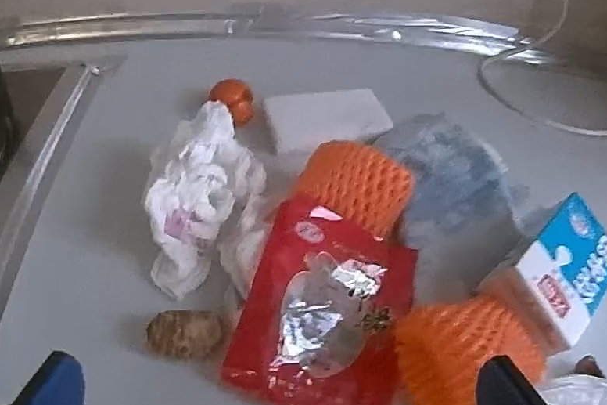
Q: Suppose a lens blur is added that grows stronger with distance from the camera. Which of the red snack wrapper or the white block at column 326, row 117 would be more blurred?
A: The white block.
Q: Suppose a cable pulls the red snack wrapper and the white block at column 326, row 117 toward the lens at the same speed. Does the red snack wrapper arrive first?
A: Yes.
